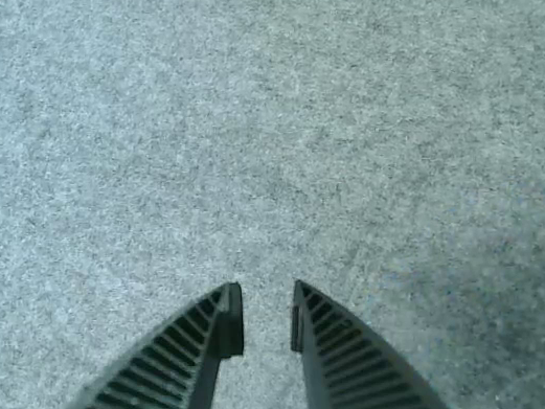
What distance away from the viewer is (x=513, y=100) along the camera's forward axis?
31.8cm

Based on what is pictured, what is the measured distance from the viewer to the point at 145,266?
1.025ft

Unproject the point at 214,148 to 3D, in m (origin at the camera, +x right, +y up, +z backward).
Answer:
(-0.041, 0.040, -0.336)

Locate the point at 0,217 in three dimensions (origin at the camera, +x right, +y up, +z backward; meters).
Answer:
(-0.195, -0.009, -0.339)

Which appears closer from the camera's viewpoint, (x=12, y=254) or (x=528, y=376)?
(x=528, y=376)

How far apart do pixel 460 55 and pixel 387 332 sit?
0.647 feet

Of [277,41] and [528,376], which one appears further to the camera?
[277,41]

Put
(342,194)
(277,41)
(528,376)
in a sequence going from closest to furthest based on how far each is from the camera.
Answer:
(528,376) < (342,194) < (277,41)

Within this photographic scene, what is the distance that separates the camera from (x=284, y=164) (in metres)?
0.324

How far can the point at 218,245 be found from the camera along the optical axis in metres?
0.311

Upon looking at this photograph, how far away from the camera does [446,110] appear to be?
0.321 metres

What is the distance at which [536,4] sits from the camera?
341mm

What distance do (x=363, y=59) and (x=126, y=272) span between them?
0.223 m

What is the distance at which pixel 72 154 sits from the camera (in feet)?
1.148

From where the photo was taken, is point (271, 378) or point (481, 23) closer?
point (271, 378)

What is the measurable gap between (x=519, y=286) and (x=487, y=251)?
2.6 cm

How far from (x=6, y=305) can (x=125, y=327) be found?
8.5 cm

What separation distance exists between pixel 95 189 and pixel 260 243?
0.127 meters

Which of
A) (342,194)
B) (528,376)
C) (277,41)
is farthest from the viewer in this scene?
(277,41)

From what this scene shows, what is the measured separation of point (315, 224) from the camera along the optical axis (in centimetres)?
30.7

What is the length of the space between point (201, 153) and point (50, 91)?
0.138 m

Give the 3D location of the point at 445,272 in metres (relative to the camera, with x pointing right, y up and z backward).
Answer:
(0.104, -0.041, -0.285)

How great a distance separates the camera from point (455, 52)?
33.5cm
